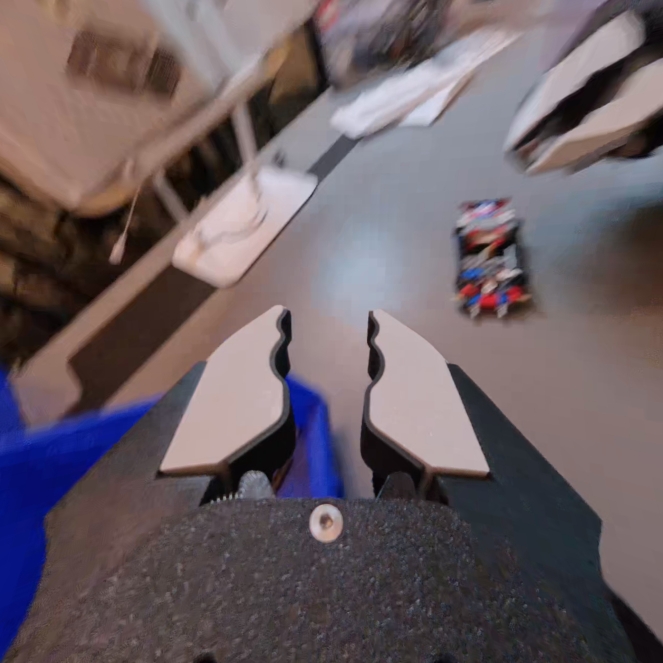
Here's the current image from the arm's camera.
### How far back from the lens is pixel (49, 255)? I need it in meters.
2.138 meters

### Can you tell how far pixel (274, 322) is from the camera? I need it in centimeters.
11.1 centimeters

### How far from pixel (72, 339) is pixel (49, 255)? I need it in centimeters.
252.3 centimeters

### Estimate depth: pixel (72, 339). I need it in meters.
0.433 meters

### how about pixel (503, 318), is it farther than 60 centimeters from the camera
No

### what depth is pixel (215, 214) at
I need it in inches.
19.0 inches

